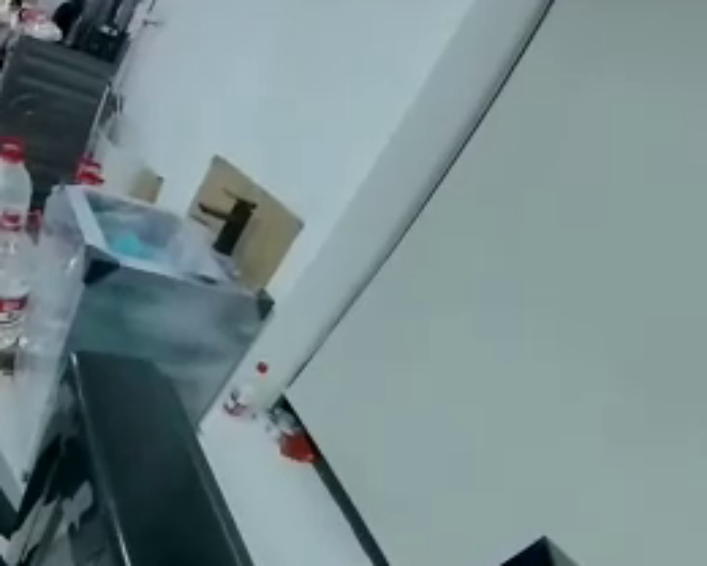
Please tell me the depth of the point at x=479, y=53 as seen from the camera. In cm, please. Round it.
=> 107 cm
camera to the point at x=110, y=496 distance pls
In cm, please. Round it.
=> 9 cm
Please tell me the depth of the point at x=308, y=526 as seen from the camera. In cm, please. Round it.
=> 108 cm
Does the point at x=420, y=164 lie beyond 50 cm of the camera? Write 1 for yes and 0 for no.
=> 1
